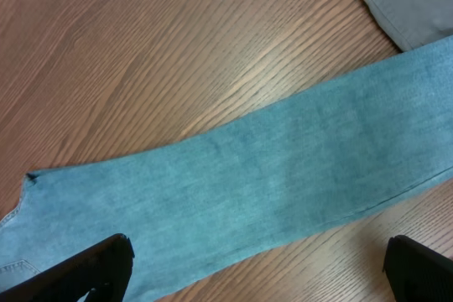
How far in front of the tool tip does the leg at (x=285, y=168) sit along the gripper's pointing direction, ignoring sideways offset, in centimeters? 24.2
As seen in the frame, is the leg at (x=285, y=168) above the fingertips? yes
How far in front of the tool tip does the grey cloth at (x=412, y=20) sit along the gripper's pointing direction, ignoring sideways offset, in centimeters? 25.3
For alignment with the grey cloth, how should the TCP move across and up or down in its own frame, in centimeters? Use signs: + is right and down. 16.5, -7.7
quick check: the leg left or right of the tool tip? right
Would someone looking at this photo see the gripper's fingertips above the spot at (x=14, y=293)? yes
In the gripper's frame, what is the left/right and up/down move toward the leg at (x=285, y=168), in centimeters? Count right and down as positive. 3.4, 9.8
